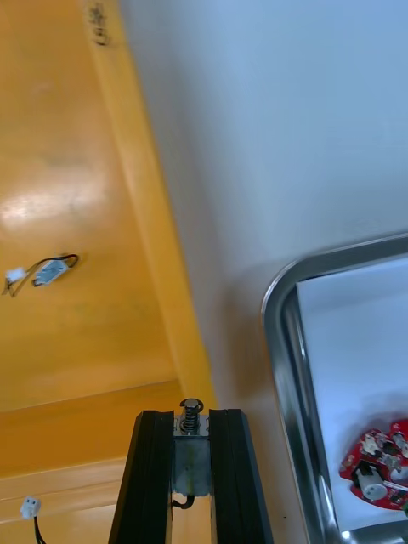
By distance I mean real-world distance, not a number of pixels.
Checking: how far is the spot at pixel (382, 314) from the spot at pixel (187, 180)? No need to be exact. Roughly 0.16 metres.
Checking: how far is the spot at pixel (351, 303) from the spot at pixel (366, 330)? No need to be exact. Roughly 0.02 metres.
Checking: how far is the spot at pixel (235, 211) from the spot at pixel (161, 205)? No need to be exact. Roughly 0.08 metres.
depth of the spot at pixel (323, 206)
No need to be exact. Roughly 0.22 metres.
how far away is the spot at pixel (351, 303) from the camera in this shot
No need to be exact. Roughly 0.23 metres.
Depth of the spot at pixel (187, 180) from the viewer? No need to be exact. Roughly 0.22 metres.
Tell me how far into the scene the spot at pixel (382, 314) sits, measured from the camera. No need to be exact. Roughly 0.23 metres.
